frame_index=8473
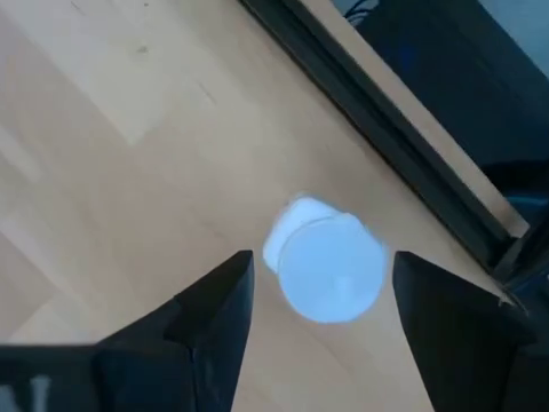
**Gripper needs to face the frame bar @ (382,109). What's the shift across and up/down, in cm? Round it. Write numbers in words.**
Right by four centimetres and up by three centimetres

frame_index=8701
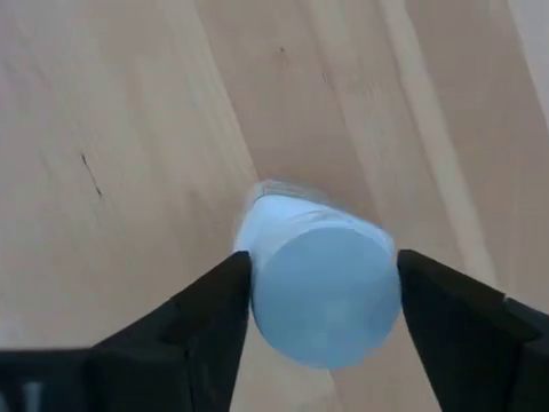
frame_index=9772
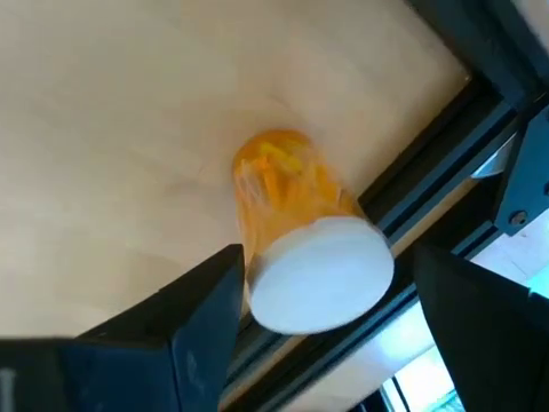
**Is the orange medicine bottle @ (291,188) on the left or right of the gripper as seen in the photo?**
Left

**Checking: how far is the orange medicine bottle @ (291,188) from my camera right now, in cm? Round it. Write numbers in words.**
Twelve centimetres

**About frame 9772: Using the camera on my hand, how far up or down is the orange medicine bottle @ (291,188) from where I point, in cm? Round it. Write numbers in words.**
Up by two centimetres

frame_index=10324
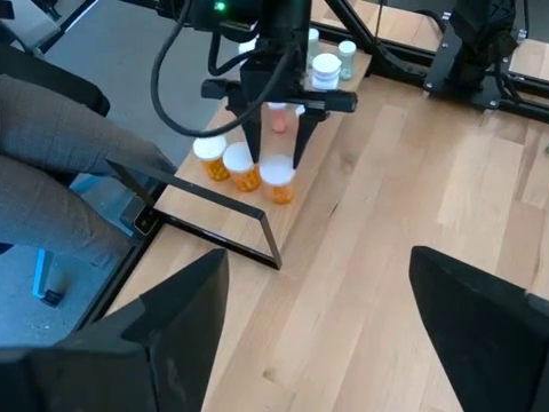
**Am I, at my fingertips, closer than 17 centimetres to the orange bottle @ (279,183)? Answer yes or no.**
No

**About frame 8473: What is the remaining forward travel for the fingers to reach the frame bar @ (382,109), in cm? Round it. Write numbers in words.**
Ten centimetres

